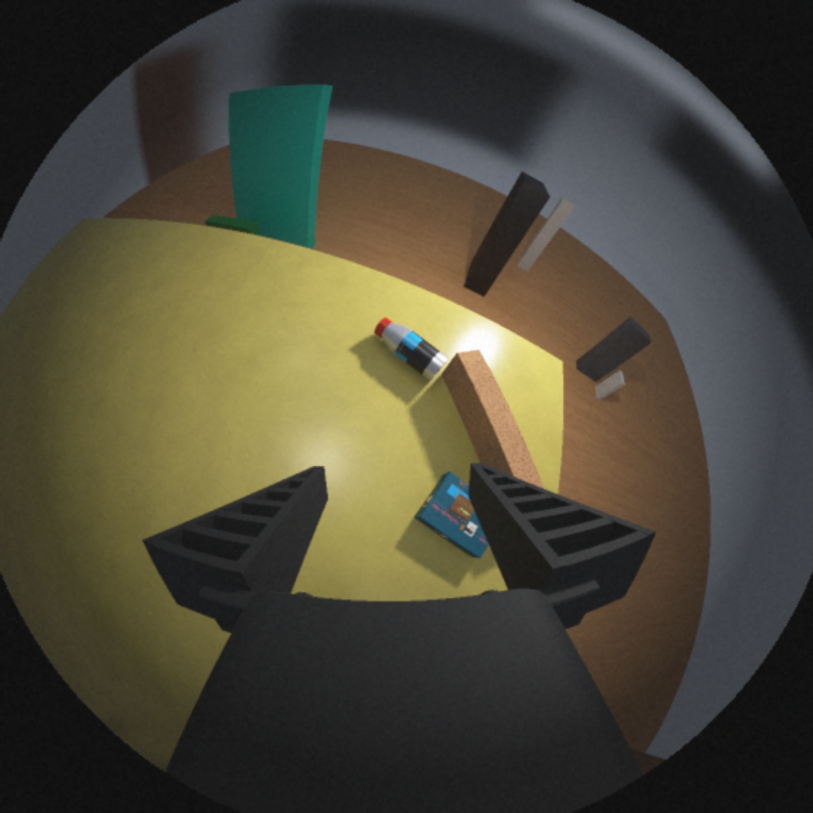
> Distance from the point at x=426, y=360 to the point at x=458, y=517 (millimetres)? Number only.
207
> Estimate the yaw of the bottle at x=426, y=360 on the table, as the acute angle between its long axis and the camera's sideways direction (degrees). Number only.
36
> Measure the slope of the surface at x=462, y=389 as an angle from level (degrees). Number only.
90
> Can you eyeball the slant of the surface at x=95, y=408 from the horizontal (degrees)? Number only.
0
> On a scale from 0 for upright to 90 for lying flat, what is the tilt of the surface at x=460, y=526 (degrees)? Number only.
90
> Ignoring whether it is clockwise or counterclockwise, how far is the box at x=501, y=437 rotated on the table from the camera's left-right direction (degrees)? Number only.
69
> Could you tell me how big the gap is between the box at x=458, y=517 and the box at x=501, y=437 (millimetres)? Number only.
9
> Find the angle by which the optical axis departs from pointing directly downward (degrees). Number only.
28
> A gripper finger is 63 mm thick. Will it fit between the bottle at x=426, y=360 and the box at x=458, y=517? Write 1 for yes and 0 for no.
1
